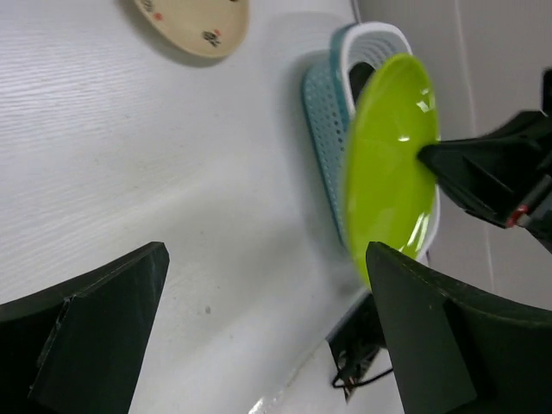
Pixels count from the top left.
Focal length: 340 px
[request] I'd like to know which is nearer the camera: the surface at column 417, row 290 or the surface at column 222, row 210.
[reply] The surface at column 417, row 290.
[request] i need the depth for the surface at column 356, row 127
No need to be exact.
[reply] 20 cm.
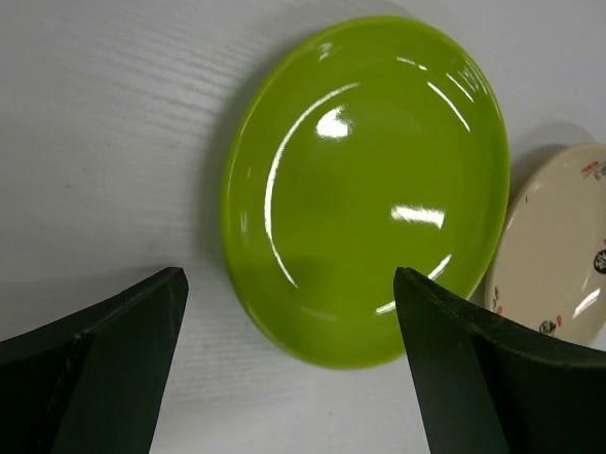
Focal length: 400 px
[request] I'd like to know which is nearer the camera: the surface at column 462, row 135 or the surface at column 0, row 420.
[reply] The surface at column 0, row 420.
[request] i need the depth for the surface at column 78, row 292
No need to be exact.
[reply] 14 cm.
